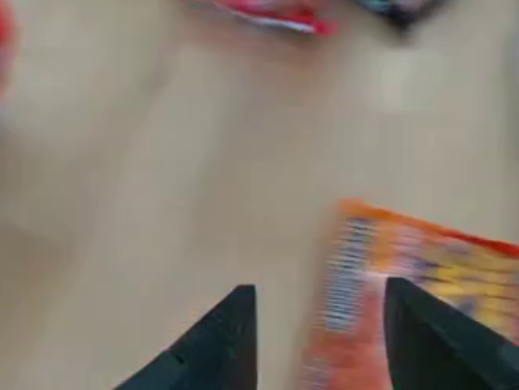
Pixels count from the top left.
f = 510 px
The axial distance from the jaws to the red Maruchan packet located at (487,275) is 11.6 cm.
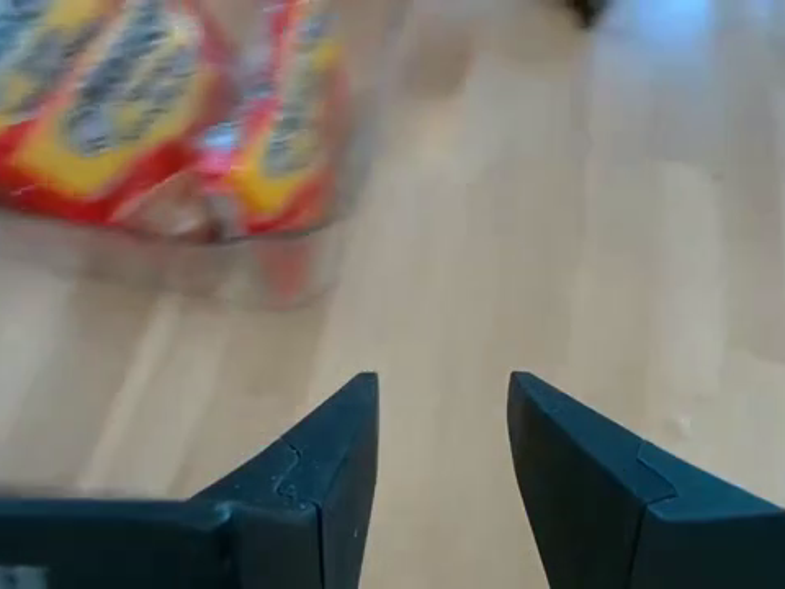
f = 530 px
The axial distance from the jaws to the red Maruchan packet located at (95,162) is 14.3 cm.
